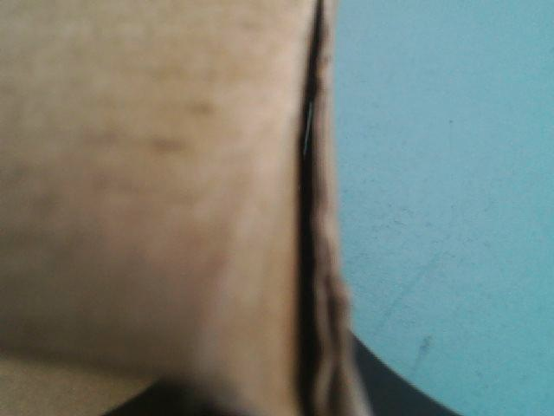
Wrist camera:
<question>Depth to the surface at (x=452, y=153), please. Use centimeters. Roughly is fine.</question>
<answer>28</answer>
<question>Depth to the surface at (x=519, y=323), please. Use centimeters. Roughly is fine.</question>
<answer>28</answer>
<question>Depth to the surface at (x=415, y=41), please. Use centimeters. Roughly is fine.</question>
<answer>28</answer>
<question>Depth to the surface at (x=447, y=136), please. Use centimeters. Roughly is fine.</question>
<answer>28</answer>
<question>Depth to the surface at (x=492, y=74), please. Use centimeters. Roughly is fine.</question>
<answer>28</answer>
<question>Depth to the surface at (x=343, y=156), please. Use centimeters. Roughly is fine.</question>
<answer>27</answer>
